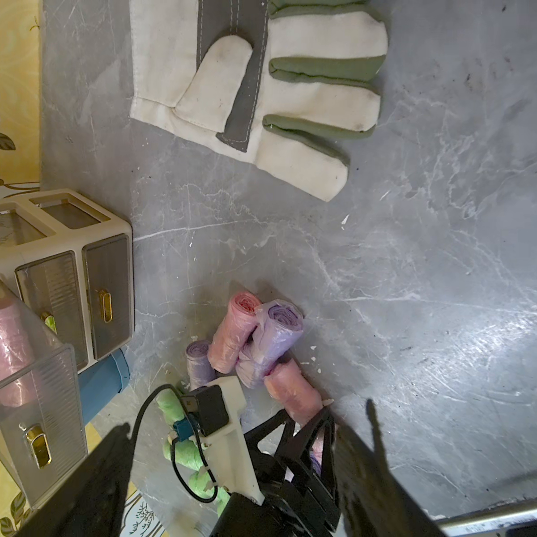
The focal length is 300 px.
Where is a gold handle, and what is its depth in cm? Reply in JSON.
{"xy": [104, 293], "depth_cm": 42.2}
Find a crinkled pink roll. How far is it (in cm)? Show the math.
Location: (237, 325)
Endpoints: (217, 370), (251, 293)
Size in the image = √((251 - 217)² + (370 - 293)²) = 84 px
Actual size ≈ 9.5 cm
Depth = focal length · actual size / size in the image = 300 · 9.5 / 84 = 33.9 cm
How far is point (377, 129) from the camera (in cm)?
21.7
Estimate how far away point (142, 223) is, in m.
0.413
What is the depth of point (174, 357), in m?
0.473
